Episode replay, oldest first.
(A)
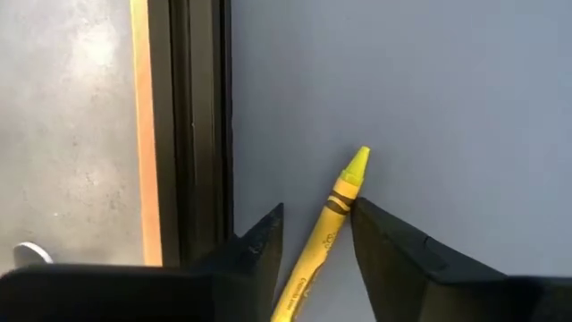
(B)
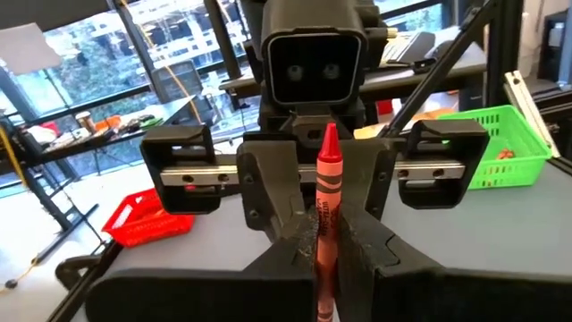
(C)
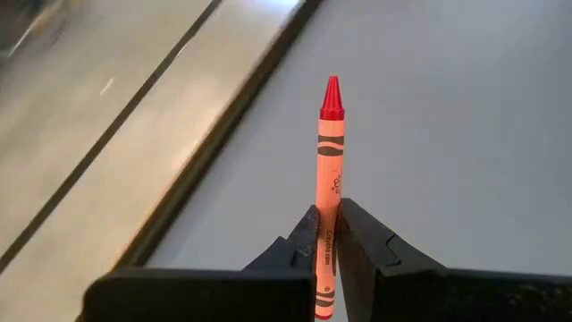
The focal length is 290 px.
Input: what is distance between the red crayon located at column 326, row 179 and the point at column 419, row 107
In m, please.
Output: 0.266 m
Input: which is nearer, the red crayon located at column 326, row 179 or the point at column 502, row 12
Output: The red crayon located at column 326, row 179
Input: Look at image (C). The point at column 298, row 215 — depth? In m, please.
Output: 0.291 m
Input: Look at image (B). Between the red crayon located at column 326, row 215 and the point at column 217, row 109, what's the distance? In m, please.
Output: 3.163 m
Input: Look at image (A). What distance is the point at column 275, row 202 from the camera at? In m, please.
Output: 0.098 m
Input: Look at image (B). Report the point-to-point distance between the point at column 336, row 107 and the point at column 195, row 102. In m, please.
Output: 2.485 m
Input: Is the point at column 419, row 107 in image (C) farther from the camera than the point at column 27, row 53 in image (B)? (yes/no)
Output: No
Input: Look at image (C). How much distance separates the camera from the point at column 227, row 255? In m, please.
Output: 0.288 m
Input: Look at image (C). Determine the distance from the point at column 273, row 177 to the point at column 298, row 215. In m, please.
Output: 0.051 m
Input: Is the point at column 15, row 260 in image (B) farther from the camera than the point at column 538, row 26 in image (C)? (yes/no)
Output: Yes
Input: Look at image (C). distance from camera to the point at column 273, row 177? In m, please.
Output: 0.315 m
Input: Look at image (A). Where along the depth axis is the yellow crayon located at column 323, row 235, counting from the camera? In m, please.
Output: 0.097 m
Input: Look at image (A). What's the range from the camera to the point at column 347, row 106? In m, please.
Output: 0.090 m
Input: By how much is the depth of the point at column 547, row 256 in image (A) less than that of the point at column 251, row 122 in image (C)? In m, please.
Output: 0.256 m
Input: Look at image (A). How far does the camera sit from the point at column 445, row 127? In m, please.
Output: 0.089 m
